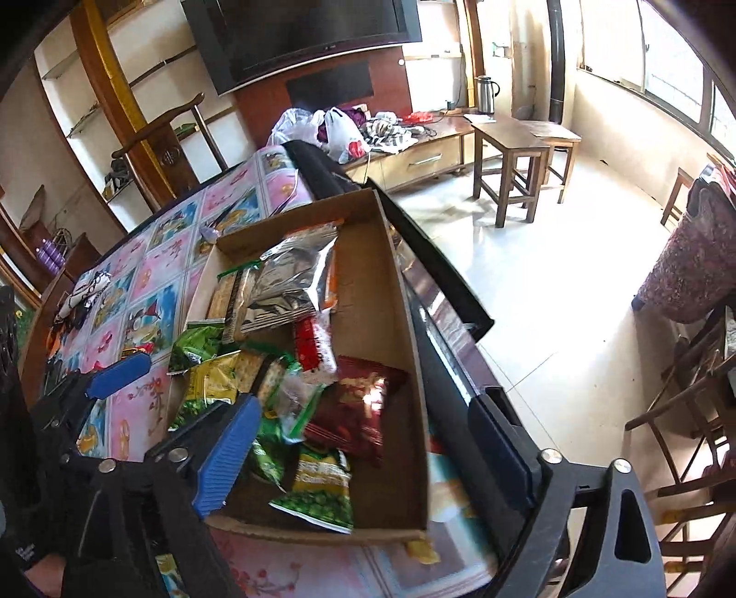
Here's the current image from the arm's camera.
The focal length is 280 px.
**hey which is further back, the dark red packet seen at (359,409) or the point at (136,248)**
It would be the point at (136,248).

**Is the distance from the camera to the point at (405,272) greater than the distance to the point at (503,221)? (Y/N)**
N

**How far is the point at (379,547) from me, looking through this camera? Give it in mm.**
Depth: 142 mm.

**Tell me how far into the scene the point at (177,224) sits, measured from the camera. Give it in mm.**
The camera is 479 mm from the point at (177,224).

